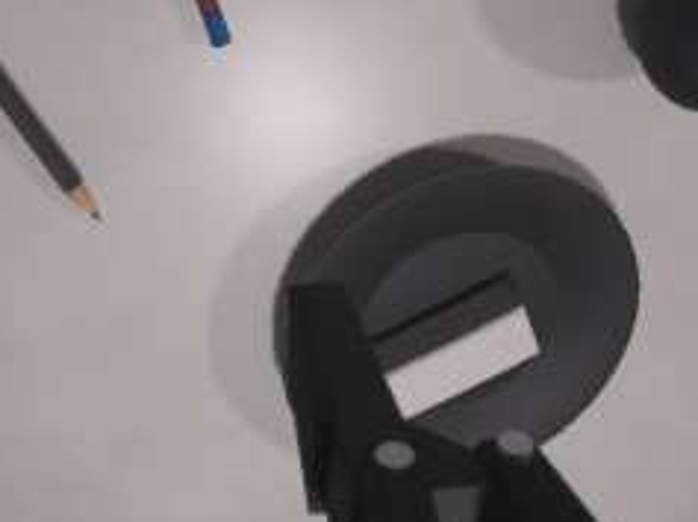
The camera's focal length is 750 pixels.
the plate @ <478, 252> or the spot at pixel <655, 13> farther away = plate @ <478, 252>
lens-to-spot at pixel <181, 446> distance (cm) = 35
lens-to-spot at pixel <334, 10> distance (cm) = 26
